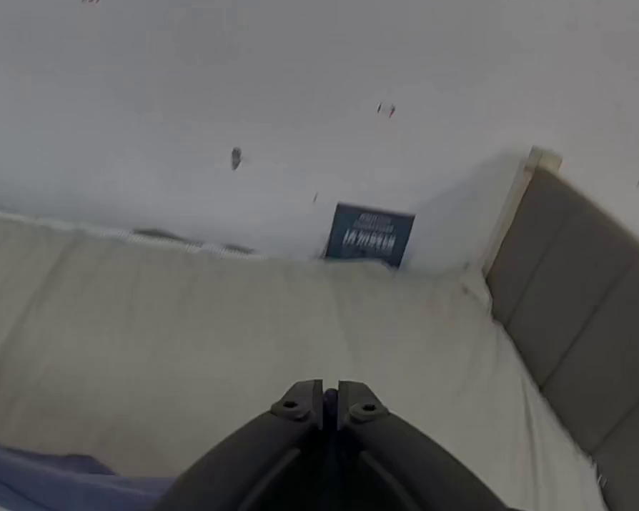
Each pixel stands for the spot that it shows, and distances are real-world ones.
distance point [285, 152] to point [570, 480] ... 732 mm
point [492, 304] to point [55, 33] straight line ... 1039 mm
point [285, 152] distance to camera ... 777 mm
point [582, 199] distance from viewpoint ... 592 mm
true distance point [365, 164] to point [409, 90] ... 173 mm
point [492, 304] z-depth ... 786 mm
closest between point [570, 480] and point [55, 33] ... point [570, 480]
